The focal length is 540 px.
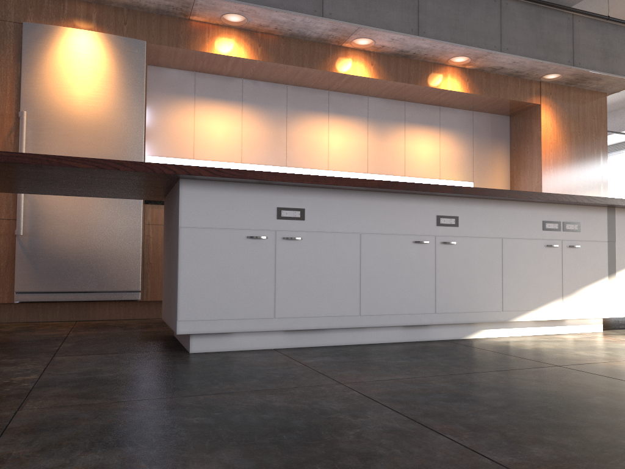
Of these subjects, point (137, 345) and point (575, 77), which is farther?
point (575, 77)

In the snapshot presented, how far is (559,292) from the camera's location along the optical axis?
374 centimetres

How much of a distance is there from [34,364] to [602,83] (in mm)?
6661

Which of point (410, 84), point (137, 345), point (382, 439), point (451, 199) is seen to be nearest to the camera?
point (382, 439)

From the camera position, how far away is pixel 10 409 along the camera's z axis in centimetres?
170

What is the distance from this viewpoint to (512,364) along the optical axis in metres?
2.57

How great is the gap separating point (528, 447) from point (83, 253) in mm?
4052

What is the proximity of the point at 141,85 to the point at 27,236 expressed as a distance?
158cm

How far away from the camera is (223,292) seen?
287 centimetres

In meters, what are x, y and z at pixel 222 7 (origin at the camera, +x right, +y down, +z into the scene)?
(-0.98, -2.08, 4.69)

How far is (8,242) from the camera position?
433 cm

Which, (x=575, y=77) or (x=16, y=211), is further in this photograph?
(x=575, y=77)

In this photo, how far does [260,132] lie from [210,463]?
482 cm

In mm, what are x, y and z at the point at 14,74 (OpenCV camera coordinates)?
(-2603, -1396, 4387)

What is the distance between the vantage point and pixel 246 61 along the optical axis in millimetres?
5200

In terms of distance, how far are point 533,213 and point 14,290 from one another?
4.00m

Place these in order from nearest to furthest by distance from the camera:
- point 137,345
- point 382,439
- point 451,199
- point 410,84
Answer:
point 382,439 < point 137,345 < point 451,199 < point 410,84

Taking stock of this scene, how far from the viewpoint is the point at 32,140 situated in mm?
4376

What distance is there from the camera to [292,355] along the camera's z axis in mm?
2802

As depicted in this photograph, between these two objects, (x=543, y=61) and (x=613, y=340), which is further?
(x=543, y=61)

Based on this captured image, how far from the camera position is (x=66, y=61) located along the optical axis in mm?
4476

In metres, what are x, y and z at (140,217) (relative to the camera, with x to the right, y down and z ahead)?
(-1.69, -0.25, 4.67)

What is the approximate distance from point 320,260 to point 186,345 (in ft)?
2.88
